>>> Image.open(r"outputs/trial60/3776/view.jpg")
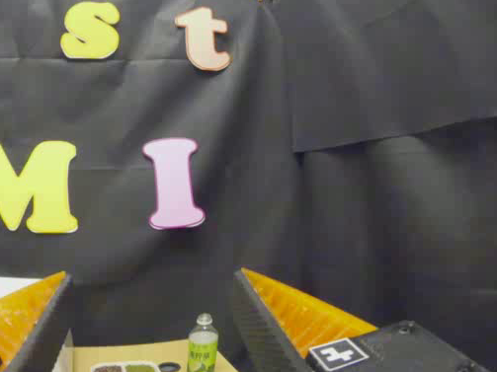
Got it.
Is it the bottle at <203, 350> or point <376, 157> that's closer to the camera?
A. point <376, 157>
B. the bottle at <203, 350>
B.
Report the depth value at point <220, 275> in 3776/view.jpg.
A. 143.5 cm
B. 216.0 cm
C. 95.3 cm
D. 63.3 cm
C.
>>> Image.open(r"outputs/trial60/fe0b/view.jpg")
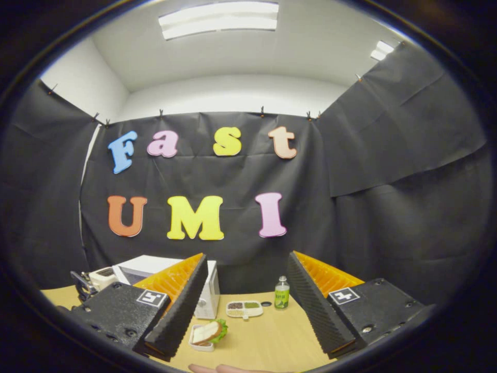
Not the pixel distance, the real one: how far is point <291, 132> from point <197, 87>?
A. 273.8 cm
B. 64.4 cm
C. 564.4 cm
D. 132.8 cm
D.
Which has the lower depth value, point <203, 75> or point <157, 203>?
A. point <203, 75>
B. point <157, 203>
B.
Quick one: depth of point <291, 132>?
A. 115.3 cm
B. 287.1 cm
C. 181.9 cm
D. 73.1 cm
A.
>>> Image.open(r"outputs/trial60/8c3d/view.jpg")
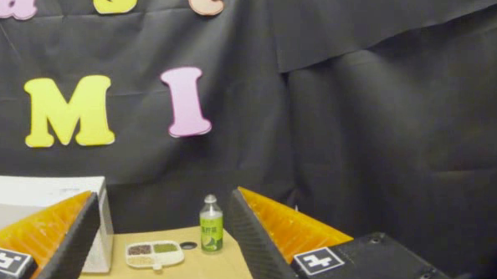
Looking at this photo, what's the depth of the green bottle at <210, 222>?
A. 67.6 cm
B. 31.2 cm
A.
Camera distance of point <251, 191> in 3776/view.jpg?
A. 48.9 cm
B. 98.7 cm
B.
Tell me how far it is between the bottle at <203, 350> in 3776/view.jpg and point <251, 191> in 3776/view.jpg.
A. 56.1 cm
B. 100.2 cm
A.
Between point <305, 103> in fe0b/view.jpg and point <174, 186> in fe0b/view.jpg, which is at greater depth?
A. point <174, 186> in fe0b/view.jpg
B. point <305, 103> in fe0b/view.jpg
B.
